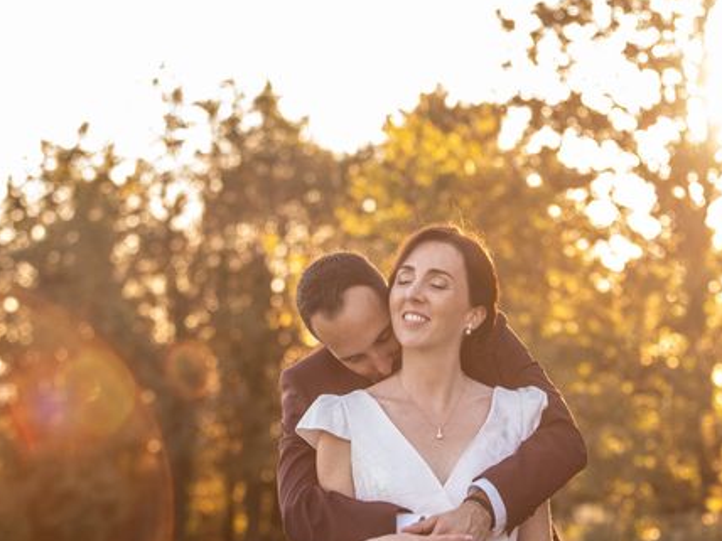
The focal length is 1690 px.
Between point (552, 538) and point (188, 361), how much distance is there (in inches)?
1596

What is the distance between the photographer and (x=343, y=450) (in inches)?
161

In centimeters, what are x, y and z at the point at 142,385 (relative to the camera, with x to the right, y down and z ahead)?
(-568, 299, 4420)

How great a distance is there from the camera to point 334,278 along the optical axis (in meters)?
4.32

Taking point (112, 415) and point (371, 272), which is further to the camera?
point (112, 415)

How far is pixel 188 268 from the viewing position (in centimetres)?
4627

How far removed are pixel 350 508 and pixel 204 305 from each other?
42083 millimetres

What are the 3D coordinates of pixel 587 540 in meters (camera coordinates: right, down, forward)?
(2.83, 3.37, 21.06)

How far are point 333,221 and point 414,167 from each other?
24299 mm

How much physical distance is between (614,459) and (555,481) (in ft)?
57.1

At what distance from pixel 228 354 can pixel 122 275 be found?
4.00m

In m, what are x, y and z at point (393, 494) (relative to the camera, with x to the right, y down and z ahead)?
(0.08, 0.53, 4.02)

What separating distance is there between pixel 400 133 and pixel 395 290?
580 inches

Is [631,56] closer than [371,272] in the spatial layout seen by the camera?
No

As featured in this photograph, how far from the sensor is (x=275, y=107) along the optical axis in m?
10.1

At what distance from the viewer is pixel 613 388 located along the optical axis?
19729 mm

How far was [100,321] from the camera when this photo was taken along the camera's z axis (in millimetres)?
44461

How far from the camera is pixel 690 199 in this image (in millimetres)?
17769

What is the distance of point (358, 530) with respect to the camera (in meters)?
3.97

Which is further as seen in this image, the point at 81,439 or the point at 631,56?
the point at 81,439

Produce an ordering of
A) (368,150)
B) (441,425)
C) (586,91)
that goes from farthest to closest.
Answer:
(368,150)
(586,91)
(441,425)

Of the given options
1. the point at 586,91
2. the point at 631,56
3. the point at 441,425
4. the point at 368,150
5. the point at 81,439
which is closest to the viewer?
the point at 441,425

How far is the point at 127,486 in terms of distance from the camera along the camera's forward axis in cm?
4302
